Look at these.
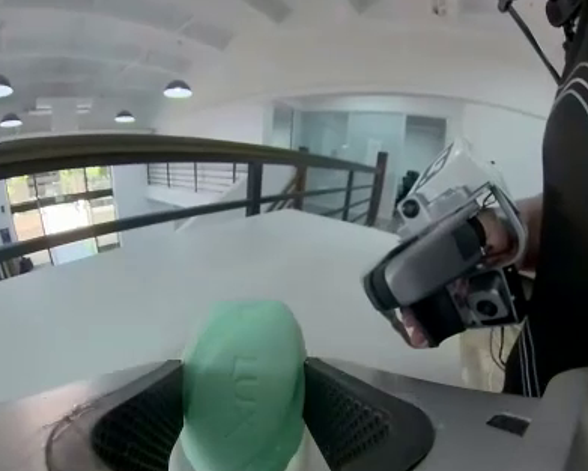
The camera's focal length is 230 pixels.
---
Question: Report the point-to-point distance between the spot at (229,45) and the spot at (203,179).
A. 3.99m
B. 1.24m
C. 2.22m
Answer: A

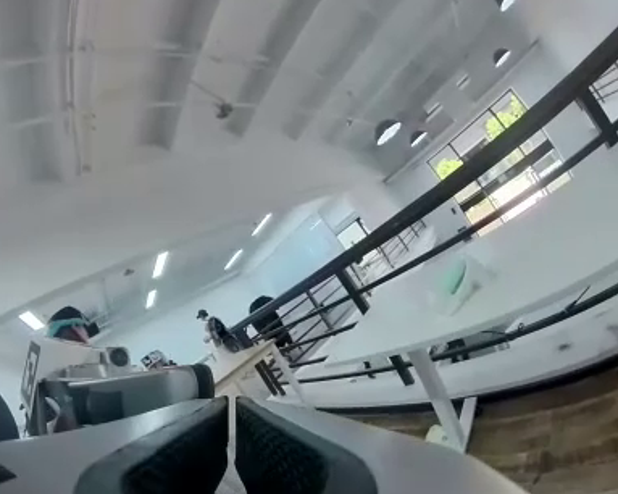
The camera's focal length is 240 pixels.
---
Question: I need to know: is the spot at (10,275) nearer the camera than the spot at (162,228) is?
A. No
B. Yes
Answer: B

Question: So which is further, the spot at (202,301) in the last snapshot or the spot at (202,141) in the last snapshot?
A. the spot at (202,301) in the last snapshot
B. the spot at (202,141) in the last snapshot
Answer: A

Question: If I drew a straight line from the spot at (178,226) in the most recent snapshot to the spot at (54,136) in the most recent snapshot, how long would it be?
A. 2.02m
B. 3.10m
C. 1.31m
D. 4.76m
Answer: A

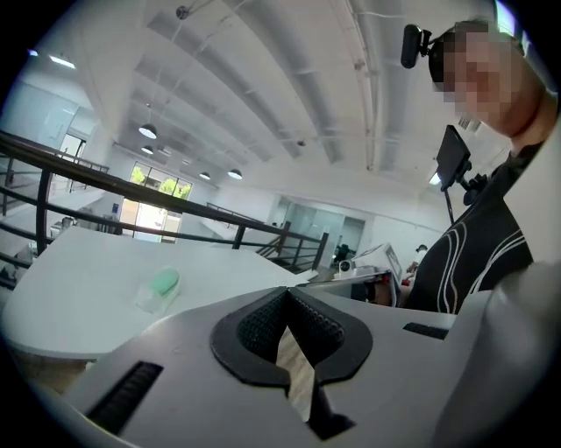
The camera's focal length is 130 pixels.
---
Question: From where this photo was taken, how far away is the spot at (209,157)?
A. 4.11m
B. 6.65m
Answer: B

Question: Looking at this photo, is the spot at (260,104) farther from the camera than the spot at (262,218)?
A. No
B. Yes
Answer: A

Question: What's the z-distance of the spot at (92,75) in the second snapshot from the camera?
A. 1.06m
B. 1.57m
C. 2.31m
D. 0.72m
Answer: B

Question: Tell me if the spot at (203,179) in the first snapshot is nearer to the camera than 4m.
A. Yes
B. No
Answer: B

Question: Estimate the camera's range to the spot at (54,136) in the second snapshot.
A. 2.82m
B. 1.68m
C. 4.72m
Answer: B

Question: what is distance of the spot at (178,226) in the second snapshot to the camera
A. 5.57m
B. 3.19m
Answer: B

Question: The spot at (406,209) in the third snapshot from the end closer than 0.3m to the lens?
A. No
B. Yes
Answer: B

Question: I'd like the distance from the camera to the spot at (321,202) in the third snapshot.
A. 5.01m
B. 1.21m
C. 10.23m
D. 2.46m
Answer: A

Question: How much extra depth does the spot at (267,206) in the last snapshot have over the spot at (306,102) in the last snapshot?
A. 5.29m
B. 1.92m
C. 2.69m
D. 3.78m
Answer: D

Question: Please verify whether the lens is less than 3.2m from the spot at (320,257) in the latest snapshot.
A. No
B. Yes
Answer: A

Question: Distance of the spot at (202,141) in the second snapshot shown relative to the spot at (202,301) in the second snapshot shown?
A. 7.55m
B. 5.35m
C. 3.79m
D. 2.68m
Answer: B

